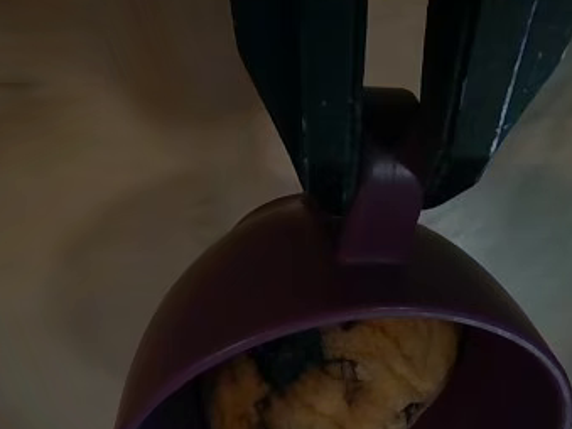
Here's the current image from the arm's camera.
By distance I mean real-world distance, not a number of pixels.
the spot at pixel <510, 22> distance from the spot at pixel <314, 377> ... 10.3 centimetres
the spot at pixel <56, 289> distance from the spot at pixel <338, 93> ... 19.3 centimetres
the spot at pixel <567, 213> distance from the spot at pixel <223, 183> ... 12.9 centimetres
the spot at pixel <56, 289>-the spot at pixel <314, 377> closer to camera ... The spot at pixel <314, 377>
